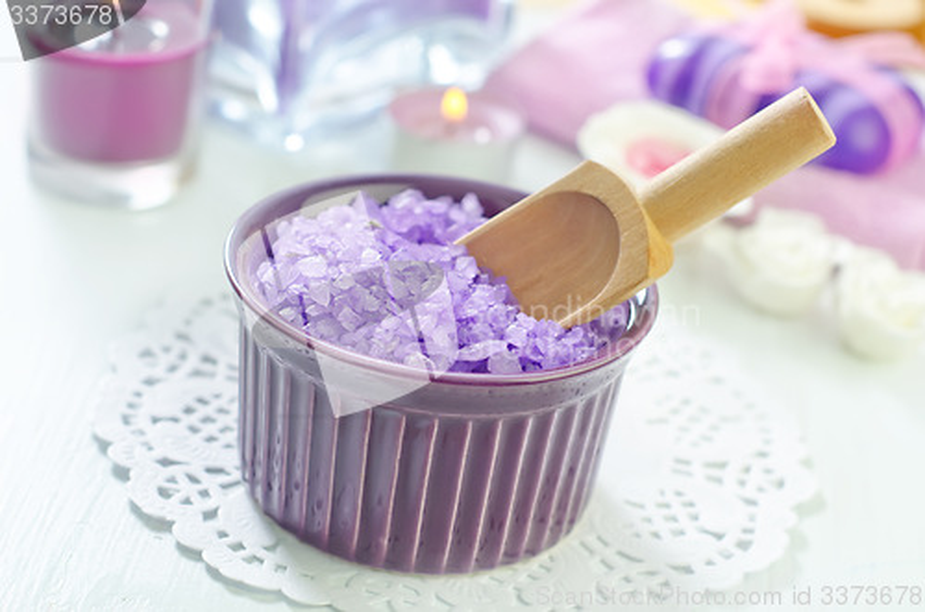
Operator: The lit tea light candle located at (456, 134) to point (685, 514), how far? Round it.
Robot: about 18 centimetres
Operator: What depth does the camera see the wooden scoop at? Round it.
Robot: about 42 centimetres
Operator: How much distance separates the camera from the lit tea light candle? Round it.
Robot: about 59 centimetres
